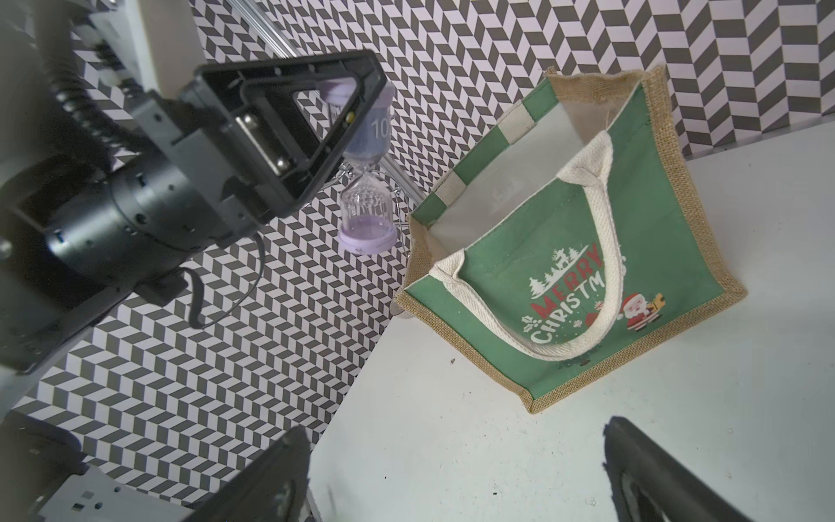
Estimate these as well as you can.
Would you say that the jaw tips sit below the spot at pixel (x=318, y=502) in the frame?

No.

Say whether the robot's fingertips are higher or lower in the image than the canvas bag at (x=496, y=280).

The robot's fingertips are lower in the image.

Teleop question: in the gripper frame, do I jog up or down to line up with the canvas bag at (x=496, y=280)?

Shift down.

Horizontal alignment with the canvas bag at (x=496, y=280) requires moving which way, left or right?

Hmm, right.

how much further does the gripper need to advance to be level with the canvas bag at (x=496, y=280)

Looks like 0.152 m.

